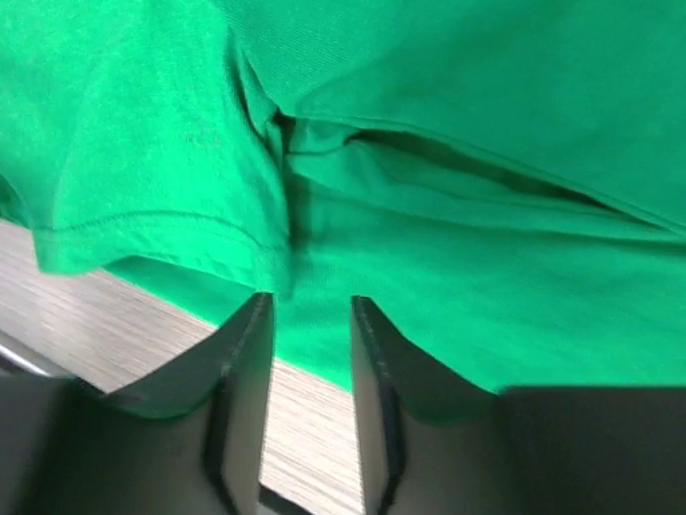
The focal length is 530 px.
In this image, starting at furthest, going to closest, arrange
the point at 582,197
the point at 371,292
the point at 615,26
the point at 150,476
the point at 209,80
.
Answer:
the point at 371,292 > the point at 209,80 > the point at 582,197 > the point at 615,26 > the point at 150,476

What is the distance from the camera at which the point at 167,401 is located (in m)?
0.07

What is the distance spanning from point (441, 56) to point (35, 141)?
0.18 m

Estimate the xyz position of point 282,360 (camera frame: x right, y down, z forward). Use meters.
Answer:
(-0.025, 0.042, 0.215)

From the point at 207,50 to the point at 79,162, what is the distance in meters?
0.08

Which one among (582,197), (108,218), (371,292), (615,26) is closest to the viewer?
(615,26)

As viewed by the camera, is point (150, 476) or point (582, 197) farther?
point (582, 197)

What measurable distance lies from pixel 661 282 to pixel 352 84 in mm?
94

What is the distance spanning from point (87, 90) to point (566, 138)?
6.39 inches

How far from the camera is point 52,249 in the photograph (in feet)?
0.76

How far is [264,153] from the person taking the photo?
166 mm

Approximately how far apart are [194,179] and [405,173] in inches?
3.24

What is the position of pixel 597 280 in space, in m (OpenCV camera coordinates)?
(0.068, 0.006, 0.142)

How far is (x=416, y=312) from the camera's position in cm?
17.8

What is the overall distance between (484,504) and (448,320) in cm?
13.4

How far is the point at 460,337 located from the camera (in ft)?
0.57

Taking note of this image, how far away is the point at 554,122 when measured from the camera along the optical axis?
0.13 metres

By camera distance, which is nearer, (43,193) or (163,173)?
(163,173)

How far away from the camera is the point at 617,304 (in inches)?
5.63

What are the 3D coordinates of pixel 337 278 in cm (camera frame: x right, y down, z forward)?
(-0.2, 0.8, 18.7)

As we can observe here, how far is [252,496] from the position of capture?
0.340ft

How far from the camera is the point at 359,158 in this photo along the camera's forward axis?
0.15 m

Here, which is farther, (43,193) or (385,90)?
(43,193)
